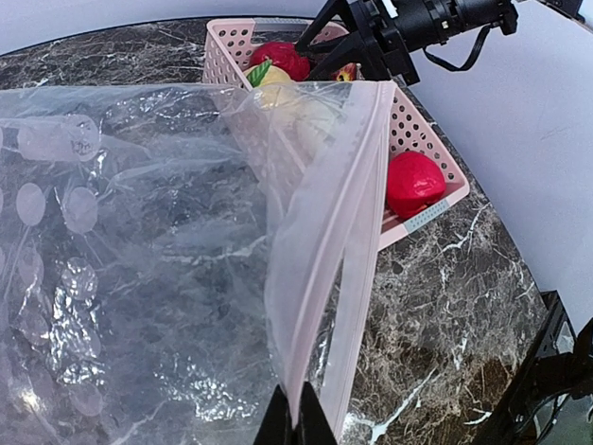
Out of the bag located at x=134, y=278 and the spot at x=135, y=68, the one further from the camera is the spot at x=135, y=68.
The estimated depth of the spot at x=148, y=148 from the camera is 0.298 m.
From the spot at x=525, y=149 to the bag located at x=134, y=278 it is 0.624 m.
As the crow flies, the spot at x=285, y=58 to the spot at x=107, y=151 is 0.219 m.
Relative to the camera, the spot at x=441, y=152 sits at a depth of 0.357 m.
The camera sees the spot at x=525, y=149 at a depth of 0.478 m.
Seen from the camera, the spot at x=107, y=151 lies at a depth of 0.278 m.
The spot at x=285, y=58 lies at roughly 0.339 m from the camera.
